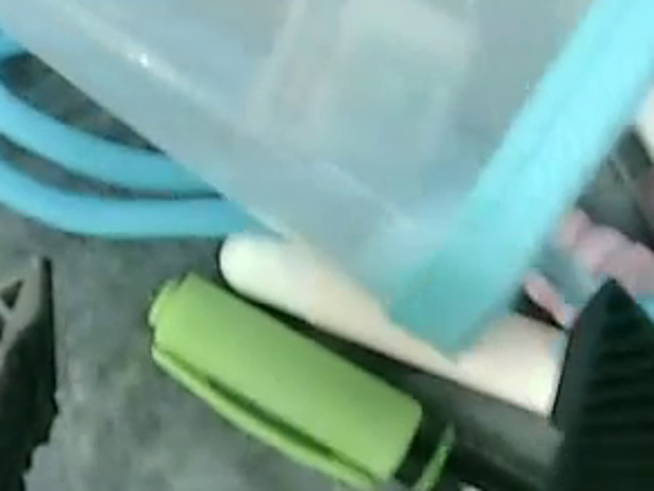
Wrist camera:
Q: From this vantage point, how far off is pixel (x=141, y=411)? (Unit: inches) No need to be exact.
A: 6 inches
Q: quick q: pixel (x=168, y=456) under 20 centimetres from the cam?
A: yes
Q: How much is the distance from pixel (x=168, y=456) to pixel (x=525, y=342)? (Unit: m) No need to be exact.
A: 0.05 metres
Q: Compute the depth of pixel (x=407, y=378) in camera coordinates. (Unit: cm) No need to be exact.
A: 15 centimetres
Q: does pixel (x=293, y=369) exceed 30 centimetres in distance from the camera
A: no
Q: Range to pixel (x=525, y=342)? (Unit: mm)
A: 147 millimetres
